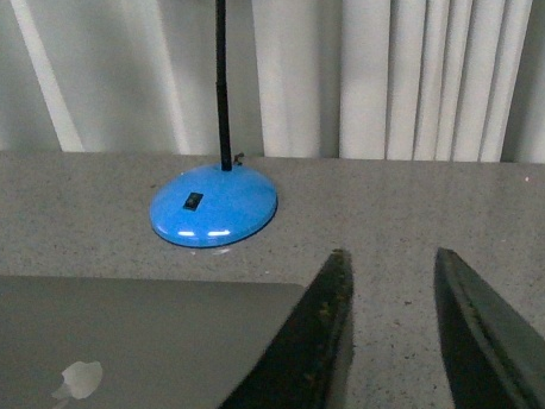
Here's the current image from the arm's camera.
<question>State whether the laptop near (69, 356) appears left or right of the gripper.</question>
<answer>left</answer>
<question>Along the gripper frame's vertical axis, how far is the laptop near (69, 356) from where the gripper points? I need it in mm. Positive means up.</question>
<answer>-242</answer>
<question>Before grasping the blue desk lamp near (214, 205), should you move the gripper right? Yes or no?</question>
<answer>no</answer>
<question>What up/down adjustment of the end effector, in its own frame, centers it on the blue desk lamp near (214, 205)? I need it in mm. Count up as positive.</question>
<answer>-221</answer>
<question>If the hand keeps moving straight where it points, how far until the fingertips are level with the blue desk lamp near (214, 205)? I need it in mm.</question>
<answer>326</answer>
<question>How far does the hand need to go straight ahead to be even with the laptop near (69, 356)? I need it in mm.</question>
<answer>157</answer>
